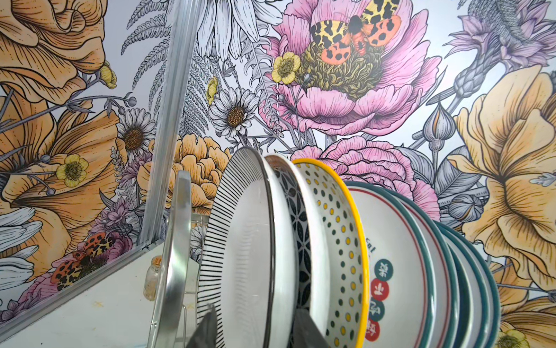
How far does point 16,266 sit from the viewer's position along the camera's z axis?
36.1cm

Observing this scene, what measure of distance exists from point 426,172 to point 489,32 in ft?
0.713

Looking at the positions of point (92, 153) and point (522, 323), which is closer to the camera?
point (92, 153)

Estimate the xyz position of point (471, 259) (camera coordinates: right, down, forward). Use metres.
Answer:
(0.189, 0.079, 0.245)

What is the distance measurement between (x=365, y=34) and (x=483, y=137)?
26.2 centimetres

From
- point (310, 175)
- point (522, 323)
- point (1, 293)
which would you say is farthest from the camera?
point (522, 323)

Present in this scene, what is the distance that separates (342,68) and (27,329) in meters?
0.737

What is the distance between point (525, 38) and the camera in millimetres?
401

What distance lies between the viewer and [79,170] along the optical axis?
41.3cm

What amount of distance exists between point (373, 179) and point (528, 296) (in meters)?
0.327

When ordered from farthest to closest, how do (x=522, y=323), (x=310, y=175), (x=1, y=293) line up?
1. (x=522, y=323)
2. (x=1, y=293)
3. (x=310, y=175)

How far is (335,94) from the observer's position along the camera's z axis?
487mm

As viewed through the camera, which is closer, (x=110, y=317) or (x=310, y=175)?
(x=310, y=175)

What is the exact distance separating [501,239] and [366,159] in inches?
10.36

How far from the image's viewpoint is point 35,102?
1.045 feet

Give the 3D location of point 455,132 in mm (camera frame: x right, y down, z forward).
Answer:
(308, -65, 445)

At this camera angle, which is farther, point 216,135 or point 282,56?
point 216,135

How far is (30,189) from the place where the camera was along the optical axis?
347 mm

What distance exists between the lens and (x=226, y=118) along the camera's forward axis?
21.96 inches

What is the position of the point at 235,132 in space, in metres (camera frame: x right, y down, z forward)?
(-0.105, -0.090, 0.559)

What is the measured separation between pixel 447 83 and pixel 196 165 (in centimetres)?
54.8

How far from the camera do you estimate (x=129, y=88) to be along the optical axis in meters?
0.453

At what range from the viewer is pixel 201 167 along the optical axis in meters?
0.600
